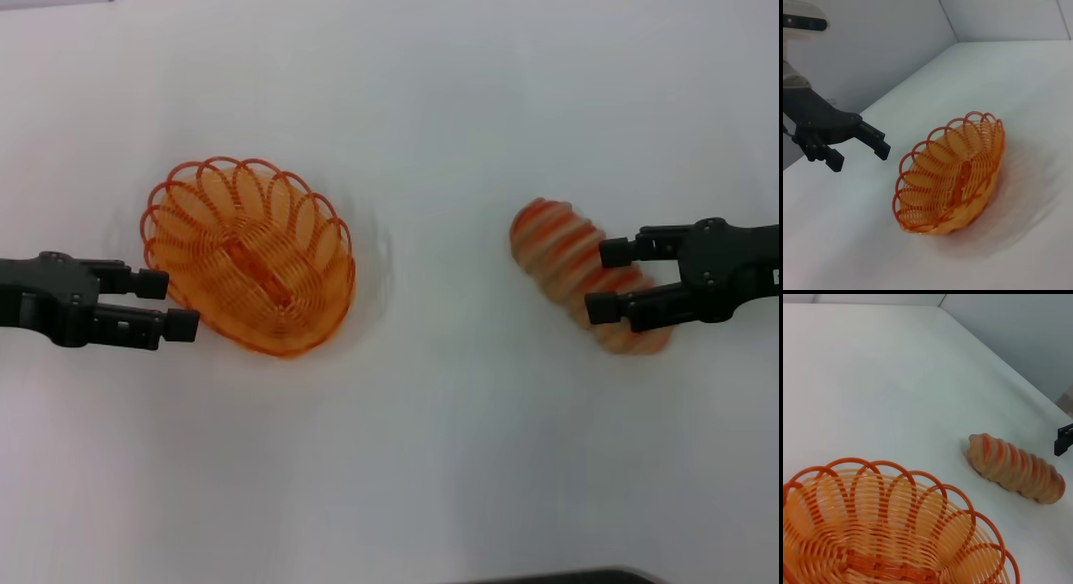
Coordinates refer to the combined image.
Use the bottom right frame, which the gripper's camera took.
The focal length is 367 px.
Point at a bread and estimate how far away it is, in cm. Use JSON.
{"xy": [1017, 470], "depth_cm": 41.5}
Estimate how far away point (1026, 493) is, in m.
0.439
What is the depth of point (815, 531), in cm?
24.8
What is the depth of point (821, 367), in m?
0.409
